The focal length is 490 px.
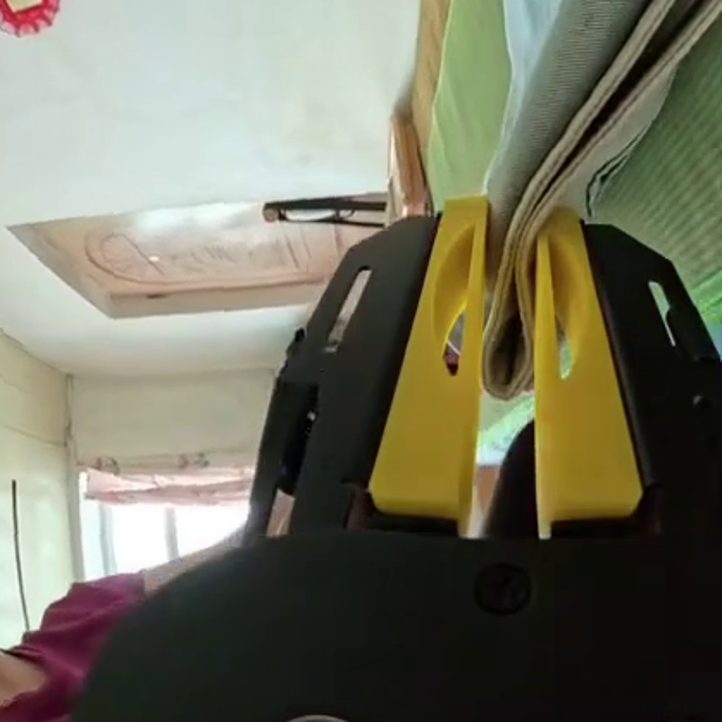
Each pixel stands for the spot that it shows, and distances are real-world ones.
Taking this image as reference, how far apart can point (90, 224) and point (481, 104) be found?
99.71 inches

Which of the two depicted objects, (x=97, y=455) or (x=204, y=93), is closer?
(x=204, y=93)

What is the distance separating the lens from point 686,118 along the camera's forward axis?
264 mm

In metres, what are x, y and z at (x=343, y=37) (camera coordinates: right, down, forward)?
(-0.113, -1.025, 1.373)

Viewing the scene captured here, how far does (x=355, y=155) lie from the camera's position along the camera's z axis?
1.997 m

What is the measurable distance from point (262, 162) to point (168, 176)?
0.459 m

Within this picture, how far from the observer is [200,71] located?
4.914 feet

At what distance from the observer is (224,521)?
16.251ft

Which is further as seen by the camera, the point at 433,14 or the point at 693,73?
the point at 433,14

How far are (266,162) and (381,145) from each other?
515mm

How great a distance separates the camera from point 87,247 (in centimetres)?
285.2

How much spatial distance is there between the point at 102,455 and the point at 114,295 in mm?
2088

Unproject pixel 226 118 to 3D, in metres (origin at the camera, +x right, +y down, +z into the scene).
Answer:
(-0.563, -0.881, 1.731)

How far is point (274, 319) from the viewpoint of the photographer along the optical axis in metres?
3.885

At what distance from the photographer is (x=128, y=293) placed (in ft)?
11.726

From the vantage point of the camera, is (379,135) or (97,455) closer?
(379,135)

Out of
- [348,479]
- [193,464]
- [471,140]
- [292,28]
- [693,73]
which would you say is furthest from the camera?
[193,464]

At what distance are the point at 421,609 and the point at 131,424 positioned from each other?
5.417 meters

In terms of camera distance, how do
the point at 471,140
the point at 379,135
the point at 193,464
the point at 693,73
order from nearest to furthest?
the point at 693,73 < the point at 471,140 < the point at 379,135 < the point at 193,464

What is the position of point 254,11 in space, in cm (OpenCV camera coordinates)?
(-40.1, -102.3, 126.3)

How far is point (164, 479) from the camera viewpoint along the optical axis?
476.3cm

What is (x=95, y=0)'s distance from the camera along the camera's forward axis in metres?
1.176

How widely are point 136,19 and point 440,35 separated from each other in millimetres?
994
